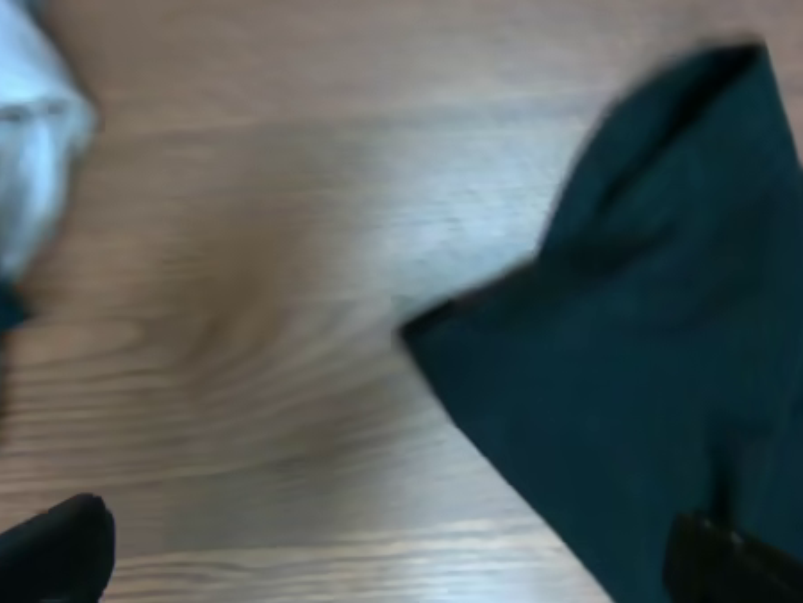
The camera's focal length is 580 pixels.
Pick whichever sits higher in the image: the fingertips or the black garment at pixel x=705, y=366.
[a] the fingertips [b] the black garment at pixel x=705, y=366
b
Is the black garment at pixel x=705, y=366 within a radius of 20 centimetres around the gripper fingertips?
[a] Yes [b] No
b
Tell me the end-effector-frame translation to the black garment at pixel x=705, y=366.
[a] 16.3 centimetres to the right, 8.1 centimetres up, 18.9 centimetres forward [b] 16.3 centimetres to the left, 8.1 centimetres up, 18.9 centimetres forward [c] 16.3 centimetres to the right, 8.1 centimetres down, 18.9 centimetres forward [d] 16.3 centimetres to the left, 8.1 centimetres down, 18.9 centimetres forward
c
